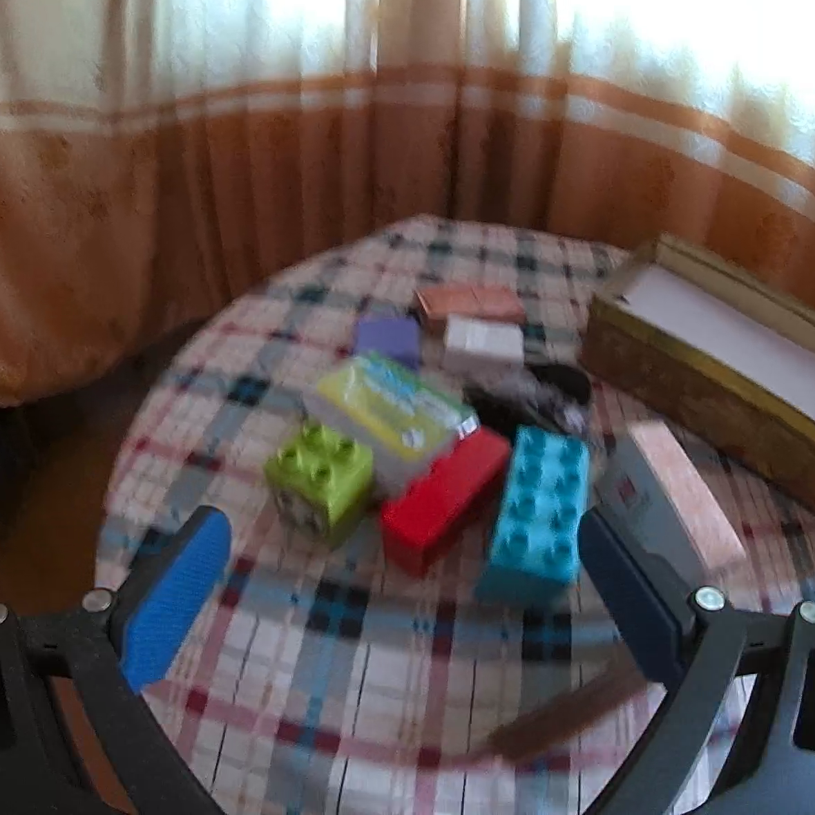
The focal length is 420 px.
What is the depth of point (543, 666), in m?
0.130
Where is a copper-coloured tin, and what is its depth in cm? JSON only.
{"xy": [471, 304], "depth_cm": 28.7}
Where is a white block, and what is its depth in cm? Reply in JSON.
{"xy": [483, 344], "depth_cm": 24.6}
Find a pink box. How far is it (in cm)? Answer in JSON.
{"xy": [682, 494], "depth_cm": 14.2}
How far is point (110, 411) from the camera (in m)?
1.003
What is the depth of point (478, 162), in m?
0.556
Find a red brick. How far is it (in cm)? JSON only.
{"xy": [443, 494], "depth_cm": 15.7}
